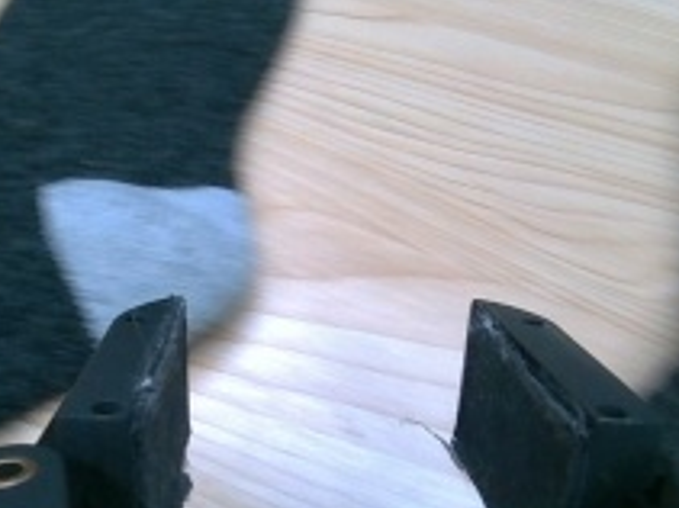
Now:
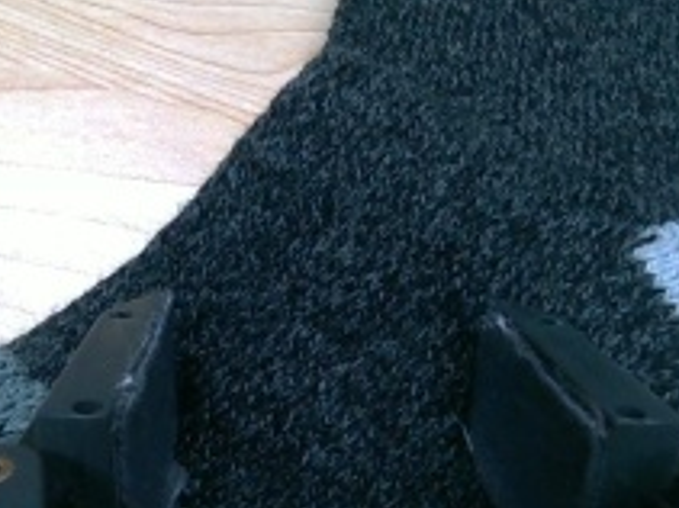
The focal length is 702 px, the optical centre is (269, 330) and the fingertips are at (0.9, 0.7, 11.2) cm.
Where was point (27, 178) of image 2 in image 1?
[446, 357]
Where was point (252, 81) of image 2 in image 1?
[625, 290]
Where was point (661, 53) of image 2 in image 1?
out of view
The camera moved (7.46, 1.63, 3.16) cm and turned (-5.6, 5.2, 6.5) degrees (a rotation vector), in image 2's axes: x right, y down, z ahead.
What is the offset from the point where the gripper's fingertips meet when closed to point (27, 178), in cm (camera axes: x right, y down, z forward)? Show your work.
Same point in image 1: (446, 357)
Lens distortion: small
With the camera's turn undone = (446, 357) rotated by (5.6, -5.2, -6.5) degrees = (378, 272)
Shift in x = 378 − 27 = 351 px
Pixels from centre = 378 − 269 = 109 px
Depth = (focal length × move right − pixels from centre × move ahead) ÷ shift = (702 × 7.46 − 109 × 3.16) ÷ 351 = (5236.92 − 344.44) ÷ 351 = 4892.48 ÷ 351 = 13.9 cm
Right of the camera = (x − centre x) × depth ÷ focal length = (27 − 269) × 13.9 ÷ 702 = -4.8 cm
Down from the camera = (y − centre y) × depth ÷ focal length = (178 − 330) × 13.9 ÷ 702 = -3.0 cm
From the fingertips = (right, down, depth) − fingertips = (-4.8, -3.0, 13.9) − (0.9, 0.7, 11.2) = (-5.7, -3.7, 2.7) cm
Would closing now pinch that exact spot? no
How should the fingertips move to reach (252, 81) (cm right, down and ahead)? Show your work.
Same point in image 1: (625, 290)
Lens distortion: small
With the camera's turn undone = (625, 290) rotated by (5.6, -5.2, -6.5) degrees = (542, 188)
Shift in x = 542 − 252 = 290 px
Pixels from centre = 542 − 269 = 273 px
Depth = (focal length × move right − pixels from centre × move ahead) ÷ shift = (702 × 7.46 − 273 × 3.16) ÷ 290 = (5236.92 − 862.68) ÷ 290 = 4374.24 ÷ 290 = 15.1 cm
Right of the camera = (x − centre x) × depth ÷ focal length = (252 − 269) × 15.1 ÷ 702 = -0.4 cm
Down from the camera = (y − centre y) × depth ÷ focal length = (81 − 330) × 15.1 ÷ 702 = -5.4 cm
From the fingertips = (right, down, depth) − fingertips = (-0.4, -5.4, 15.1) − (0.9, 0.7, 11.2) = (-1.3, -6.1, 3.9) cm
Would closing now pinch that exact spot? no
